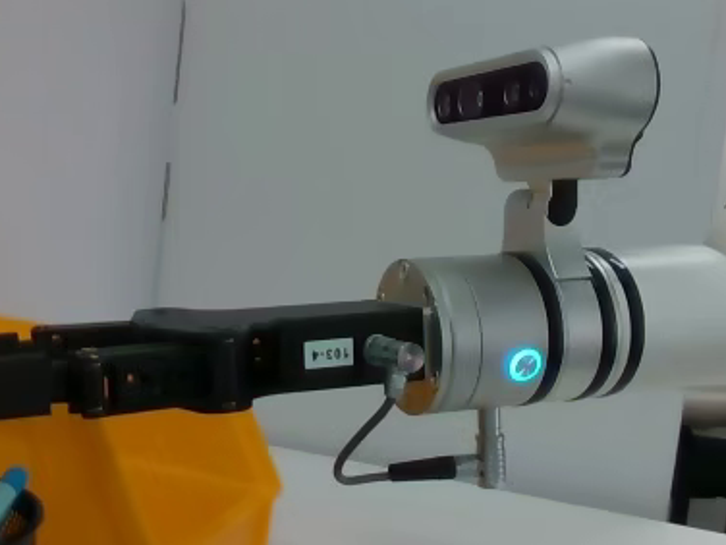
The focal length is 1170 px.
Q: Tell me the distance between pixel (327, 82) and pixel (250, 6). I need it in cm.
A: Around 8.3 cm, point to point.
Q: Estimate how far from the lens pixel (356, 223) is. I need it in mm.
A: Around 875 mm.
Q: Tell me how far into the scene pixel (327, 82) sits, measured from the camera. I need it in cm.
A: Maybe 87.2 cm.
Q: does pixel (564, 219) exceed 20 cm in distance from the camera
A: Yes.
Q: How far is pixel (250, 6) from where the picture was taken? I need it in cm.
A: Depth: 88.3 cm.
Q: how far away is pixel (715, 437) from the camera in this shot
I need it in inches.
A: It's roughly 93.9 in from the lens.
